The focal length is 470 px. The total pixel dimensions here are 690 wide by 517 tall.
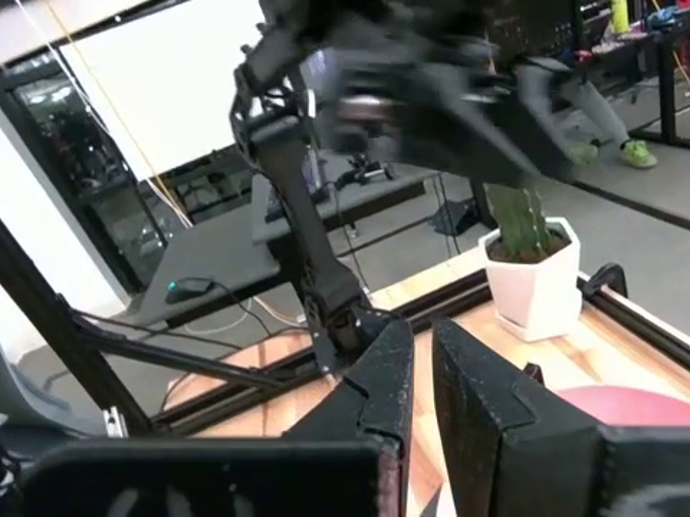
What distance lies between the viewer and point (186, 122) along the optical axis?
336.2 centimetres

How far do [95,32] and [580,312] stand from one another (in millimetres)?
3529

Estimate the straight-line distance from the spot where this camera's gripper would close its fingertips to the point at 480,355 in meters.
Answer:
0.026

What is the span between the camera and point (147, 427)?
77.7 centimetres

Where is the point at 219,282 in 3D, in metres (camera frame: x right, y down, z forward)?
(-0.298, 0.057, 1.141)

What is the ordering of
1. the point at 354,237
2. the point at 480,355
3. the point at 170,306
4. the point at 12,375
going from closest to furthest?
the point at 480,355 → the point at 170,306 → the point at 12,375 → the point at 354,237

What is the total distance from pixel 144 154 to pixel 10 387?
240.1 cm

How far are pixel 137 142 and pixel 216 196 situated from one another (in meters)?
0.642

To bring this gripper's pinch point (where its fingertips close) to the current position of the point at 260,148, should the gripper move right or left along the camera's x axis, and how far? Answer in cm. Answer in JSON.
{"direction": "left", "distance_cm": 12.1}

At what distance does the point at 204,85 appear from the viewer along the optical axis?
3286mm

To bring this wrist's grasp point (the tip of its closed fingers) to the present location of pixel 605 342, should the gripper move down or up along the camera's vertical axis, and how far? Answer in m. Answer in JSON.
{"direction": "down", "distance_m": 0.099}

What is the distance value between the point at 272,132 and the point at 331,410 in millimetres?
554

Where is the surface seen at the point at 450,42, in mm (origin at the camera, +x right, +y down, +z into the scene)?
(66, -135, 285)

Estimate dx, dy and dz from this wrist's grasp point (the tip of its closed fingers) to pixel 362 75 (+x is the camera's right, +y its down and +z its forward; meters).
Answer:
(-0.009, -0.113, 0.132)

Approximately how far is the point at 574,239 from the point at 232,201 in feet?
10.763

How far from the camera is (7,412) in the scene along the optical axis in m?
1.359

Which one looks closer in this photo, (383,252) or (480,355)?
(480,355)

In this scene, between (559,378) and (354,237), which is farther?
(354,237)

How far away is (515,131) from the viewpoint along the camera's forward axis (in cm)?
28.3

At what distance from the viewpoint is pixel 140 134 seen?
336.6 centimetres

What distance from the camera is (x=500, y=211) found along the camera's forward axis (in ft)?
2.079

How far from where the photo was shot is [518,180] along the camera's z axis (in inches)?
10.00

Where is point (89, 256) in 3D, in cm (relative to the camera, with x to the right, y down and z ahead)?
(-198.5, -1.6, 377.3)

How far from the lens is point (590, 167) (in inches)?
124.36

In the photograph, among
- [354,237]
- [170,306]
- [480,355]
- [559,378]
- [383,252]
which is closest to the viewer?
[480,355]

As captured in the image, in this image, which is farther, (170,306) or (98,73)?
(98,73)

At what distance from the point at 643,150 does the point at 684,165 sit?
285mm
